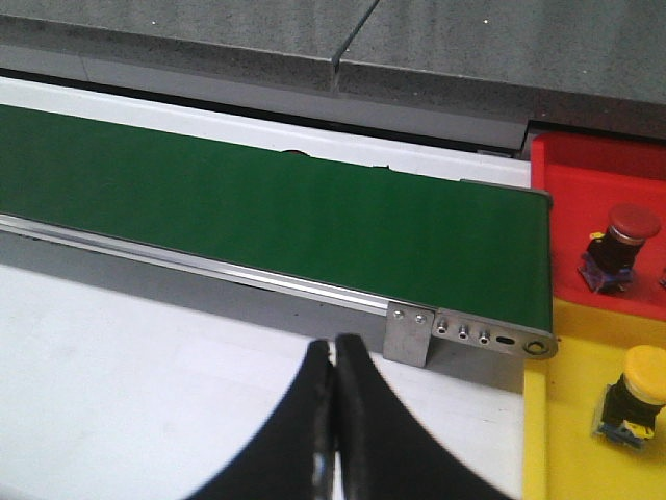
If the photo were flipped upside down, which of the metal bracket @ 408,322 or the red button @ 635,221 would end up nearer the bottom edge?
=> The red button
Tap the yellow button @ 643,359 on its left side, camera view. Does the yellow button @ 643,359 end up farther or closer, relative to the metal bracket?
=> Farther
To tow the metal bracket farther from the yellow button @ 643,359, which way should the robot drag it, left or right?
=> Left
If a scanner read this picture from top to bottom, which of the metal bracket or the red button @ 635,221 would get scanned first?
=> The red button
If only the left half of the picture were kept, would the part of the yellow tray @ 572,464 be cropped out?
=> Yes
